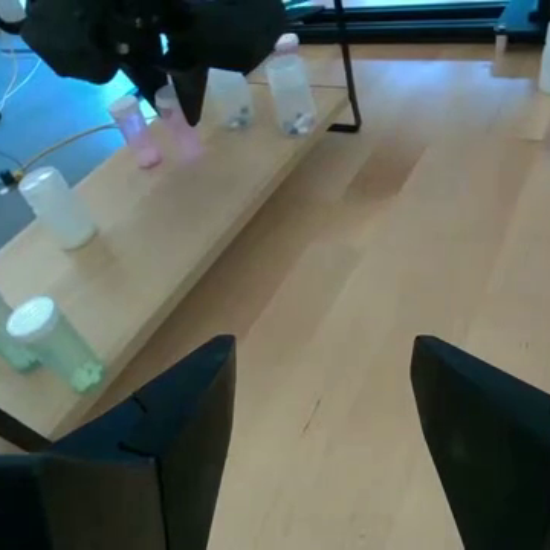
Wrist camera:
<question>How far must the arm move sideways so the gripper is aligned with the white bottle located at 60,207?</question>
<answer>left: 18.0 centimeters</answer>
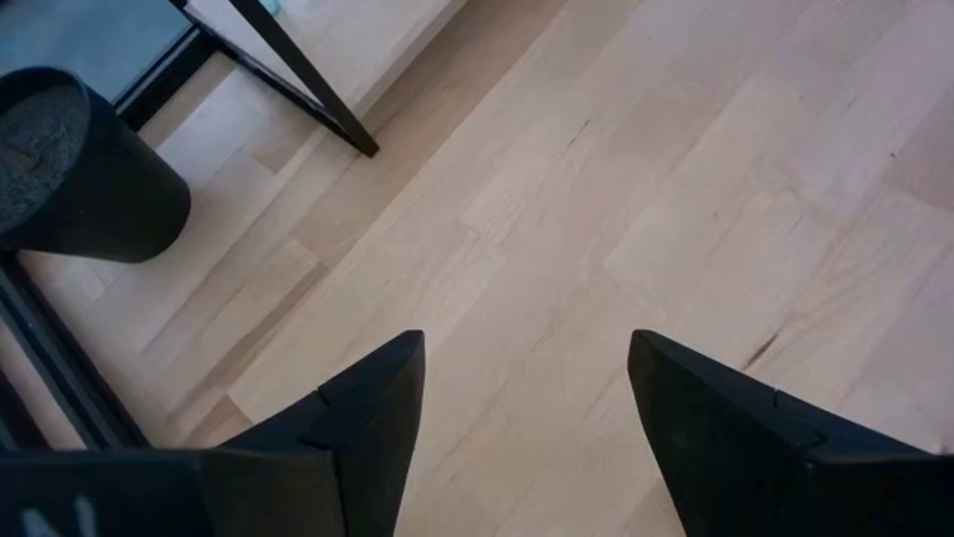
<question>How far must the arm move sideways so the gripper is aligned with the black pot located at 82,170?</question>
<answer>left: 24.7 centimeters</answer>
